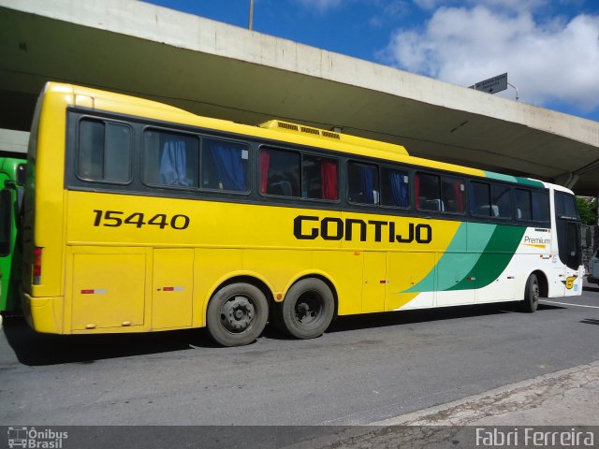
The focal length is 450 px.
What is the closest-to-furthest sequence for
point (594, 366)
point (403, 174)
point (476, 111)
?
1. point (594, 366)
2. point (403, 174)
3. point (476, 111)

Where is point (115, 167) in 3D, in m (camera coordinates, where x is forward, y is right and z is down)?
(5.73, -2.34, -0.72)

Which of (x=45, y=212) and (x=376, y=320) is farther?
(x=376, y=320)

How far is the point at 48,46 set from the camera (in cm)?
1173

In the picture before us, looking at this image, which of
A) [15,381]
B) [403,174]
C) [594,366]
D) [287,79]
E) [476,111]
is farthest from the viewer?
[476,111]

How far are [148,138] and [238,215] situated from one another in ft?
5.36

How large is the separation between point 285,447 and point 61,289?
3307 millimetres

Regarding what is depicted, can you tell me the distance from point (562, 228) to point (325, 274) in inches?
322

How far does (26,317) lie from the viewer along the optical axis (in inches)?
217

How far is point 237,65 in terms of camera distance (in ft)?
44.5

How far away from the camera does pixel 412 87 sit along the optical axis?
675 inches

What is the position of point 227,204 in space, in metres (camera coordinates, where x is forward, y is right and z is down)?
(6.56, -1.04, -0.29)

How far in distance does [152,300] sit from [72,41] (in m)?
9.00

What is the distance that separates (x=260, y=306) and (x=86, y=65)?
981cm

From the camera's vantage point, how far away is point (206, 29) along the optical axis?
41.7ft

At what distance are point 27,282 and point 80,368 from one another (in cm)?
125

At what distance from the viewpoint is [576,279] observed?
40.8 ft

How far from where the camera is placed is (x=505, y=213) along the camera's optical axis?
1060 cm

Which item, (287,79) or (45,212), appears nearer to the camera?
(45,212)

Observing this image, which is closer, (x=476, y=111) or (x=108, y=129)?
(x=108, y=129)

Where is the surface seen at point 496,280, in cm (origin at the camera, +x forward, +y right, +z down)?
(1045, 458, 129)

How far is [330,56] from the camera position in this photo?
14953mm

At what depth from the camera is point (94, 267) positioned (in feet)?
18.0
